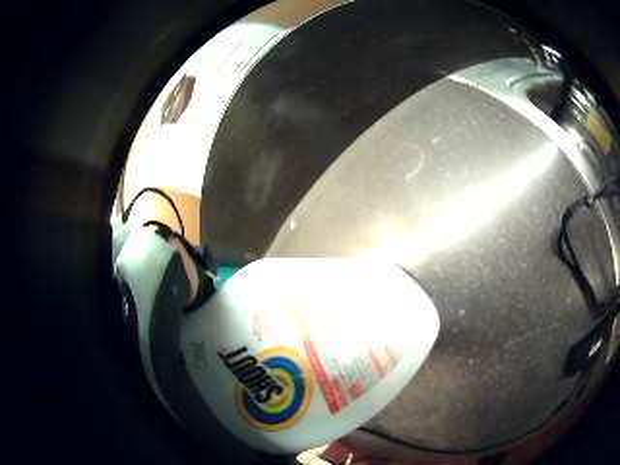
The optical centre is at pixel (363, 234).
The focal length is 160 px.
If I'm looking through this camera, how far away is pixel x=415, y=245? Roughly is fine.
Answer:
approx. 17 cm
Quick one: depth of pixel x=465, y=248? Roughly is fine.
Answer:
approx. 14 cm
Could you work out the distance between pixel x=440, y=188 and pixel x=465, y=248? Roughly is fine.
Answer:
approx. 7 cm
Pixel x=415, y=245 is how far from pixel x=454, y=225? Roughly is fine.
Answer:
approx. 5 cm
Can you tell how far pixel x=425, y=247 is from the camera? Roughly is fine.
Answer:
approx. 16 cm
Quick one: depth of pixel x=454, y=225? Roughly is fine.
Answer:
approx. 15 cm
